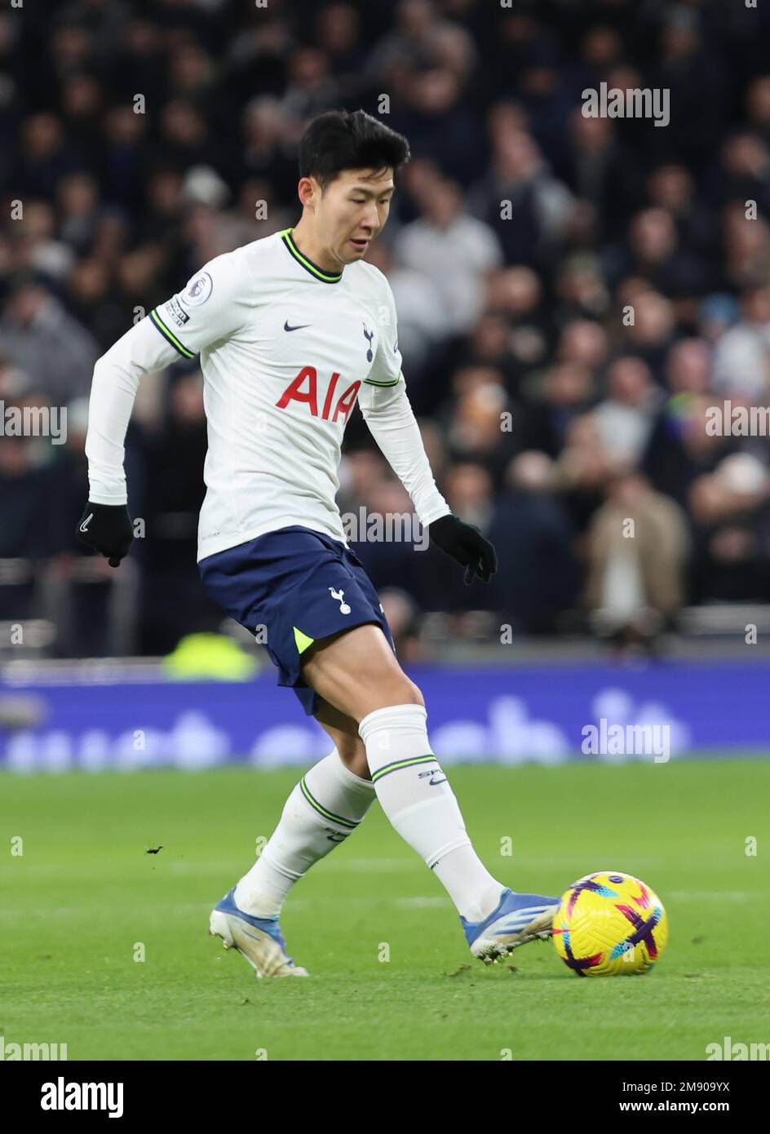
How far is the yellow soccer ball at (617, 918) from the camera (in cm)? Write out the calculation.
Edges: (552, 924), (667, 924)
True span ~ 30.2 cm
Apparent span = 667 - 552 = 115 px
Focal length ~ 2150 px
Depth = focal length * true span / apparent span = 2150 * 30.2 / 115 = 564.6 cm
